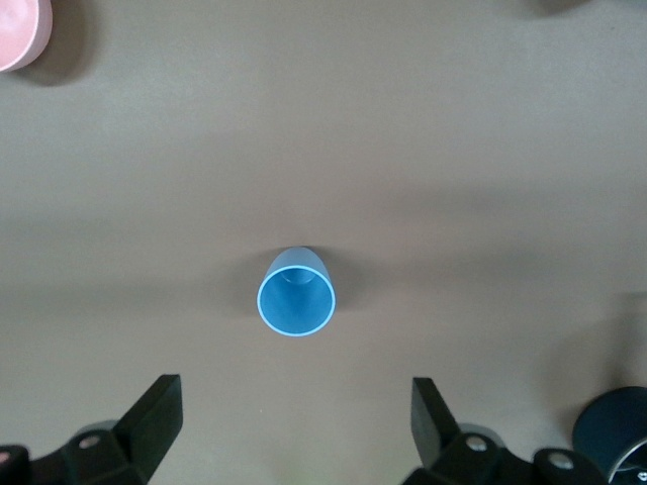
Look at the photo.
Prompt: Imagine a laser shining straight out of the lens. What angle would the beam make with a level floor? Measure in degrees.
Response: Roughly 73 deg.

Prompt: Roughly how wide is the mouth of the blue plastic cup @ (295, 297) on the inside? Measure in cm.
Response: Roughly 7 cm.

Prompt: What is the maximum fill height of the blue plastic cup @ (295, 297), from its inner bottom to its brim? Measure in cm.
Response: Roughly 10 cm.

